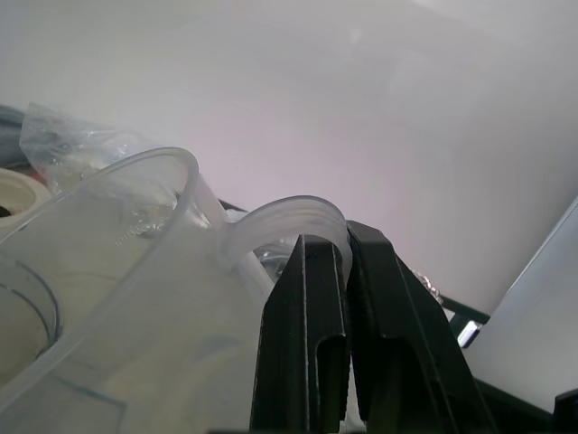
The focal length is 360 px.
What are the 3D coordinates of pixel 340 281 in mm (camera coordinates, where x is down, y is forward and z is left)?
(13, 68, -11)

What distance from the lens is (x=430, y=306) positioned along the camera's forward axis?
69 mm

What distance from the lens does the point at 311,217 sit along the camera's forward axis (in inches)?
3.23

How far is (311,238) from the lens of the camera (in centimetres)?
7.4

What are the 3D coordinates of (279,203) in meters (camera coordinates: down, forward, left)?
(-0.003, 0.095, 0.001)

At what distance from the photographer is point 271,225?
88mm

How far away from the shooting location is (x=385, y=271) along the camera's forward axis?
7.4cm

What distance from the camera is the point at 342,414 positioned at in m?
0.068

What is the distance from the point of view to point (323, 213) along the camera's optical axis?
0.280 ft

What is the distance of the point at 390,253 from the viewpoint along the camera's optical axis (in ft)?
0.261

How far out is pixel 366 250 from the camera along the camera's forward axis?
3.13 inches
